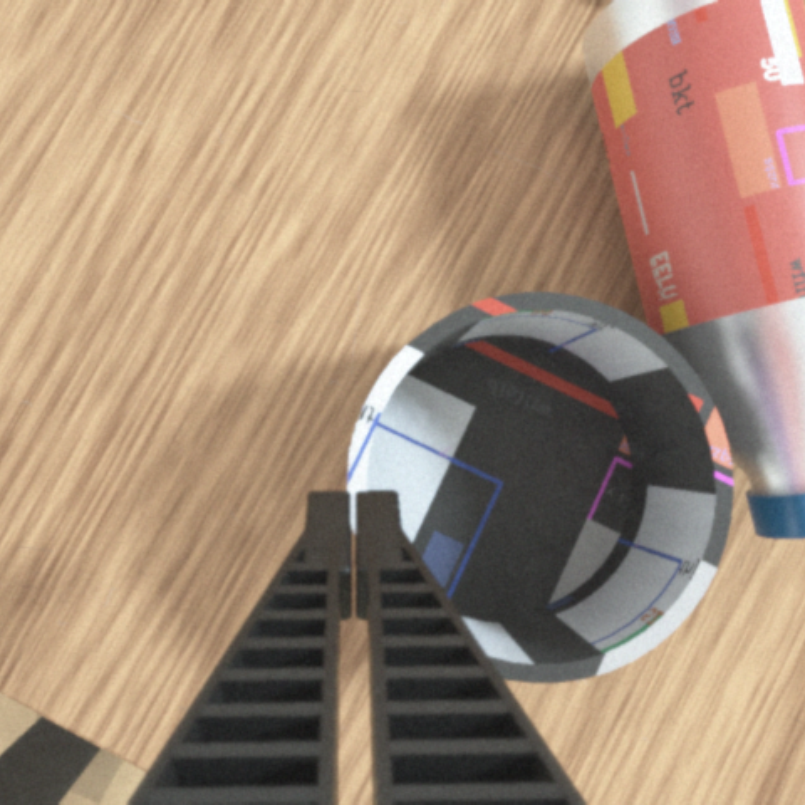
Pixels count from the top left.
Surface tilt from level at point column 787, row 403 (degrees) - 39°
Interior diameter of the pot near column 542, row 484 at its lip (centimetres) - 9.6 centimeters
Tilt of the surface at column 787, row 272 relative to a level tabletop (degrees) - 16°
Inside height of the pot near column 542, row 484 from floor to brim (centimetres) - 5.2 centimeters
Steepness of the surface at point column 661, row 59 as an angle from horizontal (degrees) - 47°
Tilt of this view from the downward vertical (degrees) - 7°
